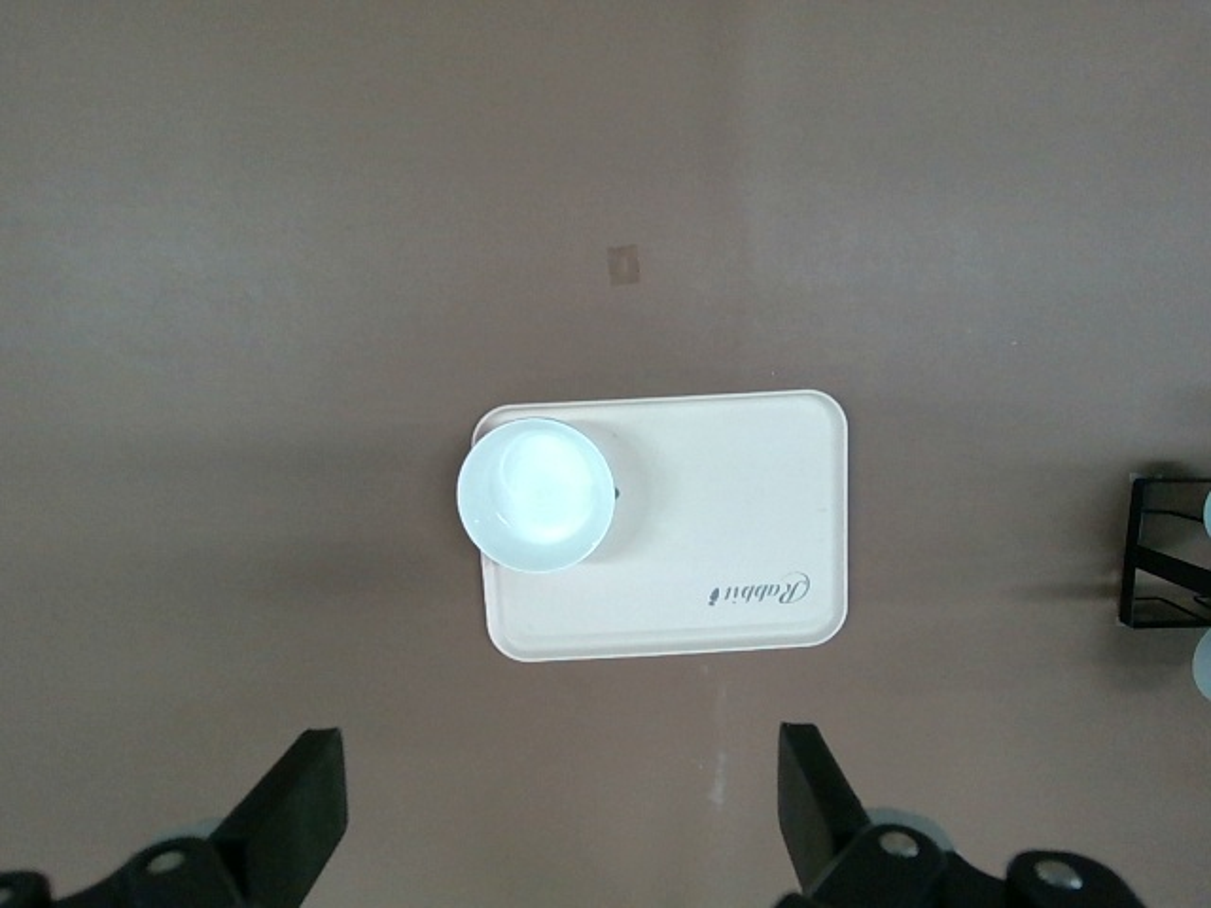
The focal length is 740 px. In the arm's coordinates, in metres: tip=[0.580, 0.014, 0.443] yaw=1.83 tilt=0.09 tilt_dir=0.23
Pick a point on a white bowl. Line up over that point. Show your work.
White bowl: pixel (536, 483)
Going straight down, the gripper lands at: (599, 450)
Error right in the image ~ -0.052 m
Error up in the image ~ -0.030 m
Image right, in the arm's axes = (cos(yaw), sin(yaw)) = (cos(1.83), sin(1.83)) = (-0.256, 0.967)
Image up, in the arm's axes = (-sin(yaw), cos(yaw)) = (-0.967, -0.256)
Move = error right * image right + error up * image up = -0.052 * (-0.256, 0.967) + (-0.030) * (-0.967, -0.256) = (0.042, -0.043) m
Target = tip + move = (0.580, 0.014) + (0.042, -0.043) = (0.622, -0.029) m
Length of the move = sqrt(0.042**2 + (-0.043)**2) = 0.060 m
Already lined up (within 0.02 m)? 0.060 >= 0.02, so no
